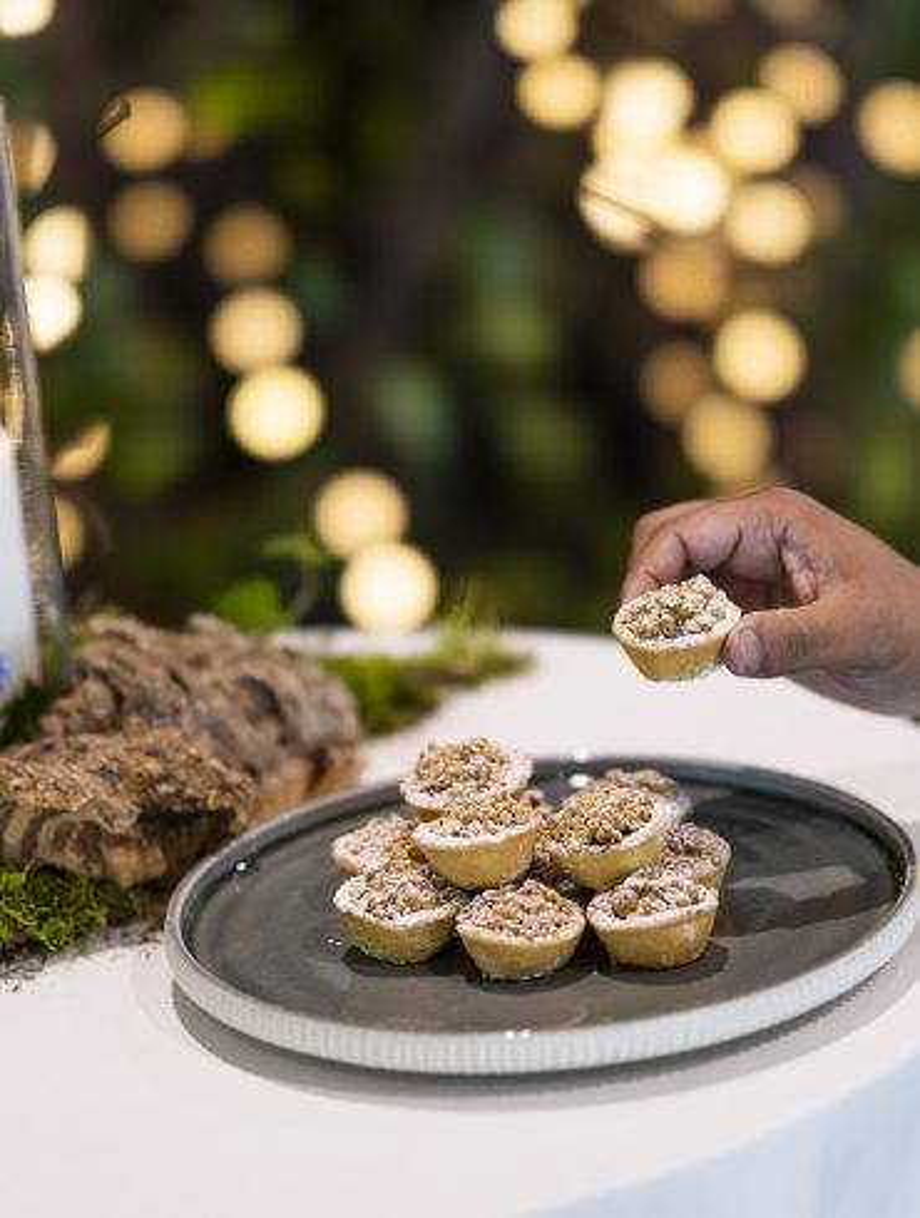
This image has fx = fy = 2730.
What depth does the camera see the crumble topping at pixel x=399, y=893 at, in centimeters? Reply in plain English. The crumble topping at pixel x=399, y=893 appears at a camera distance of 92.9 centimeters.
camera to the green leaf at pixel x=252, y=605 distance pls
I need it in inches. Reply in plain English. Measured from the camera, the green leaf at pixel x=252, y=605 is 51.2 inches away.
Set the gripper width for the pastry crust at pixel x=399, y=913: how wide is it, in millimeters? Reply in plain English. The width across the pastry crust at pixel x=399, y=913 works out to 41 millimeters.
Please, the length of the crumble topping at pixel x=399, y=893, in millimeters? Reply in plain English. Lengthwise, the crumble topping at pixel x=399, y=893 comes in at around 42 millimeters.
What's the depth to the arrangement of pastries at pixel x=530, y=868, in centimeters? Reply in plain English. The arrangement of pastries at pixel x=530, y=868 is at a depth of 94.9 centimeters.
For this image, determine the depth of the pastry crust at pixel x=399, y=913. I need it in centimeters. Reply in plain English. From the viewpoint of this photo, the pastry crust at pixel x=399, y=913 is 92.2 centimeters away.
